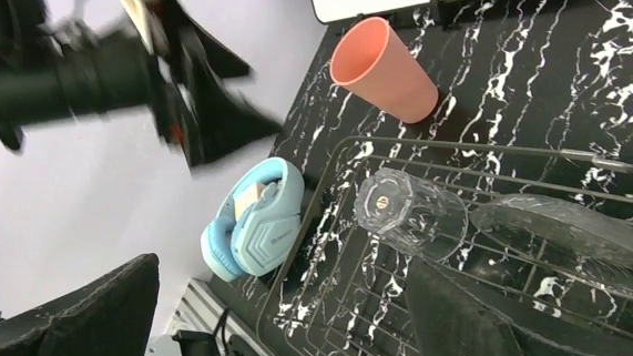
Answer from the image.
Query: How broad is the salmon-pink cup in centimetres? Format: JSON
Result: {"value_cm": 7.4}
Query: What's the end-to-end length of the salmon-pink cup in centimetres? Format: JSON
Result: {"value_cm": 14.1}
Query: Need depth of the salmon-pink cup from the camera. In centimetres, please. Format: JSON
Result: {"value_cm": 47.6}
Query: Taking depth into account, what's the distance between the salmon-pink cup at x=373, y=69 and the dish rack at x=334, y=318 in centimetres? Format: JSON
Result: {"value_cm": 30.8}
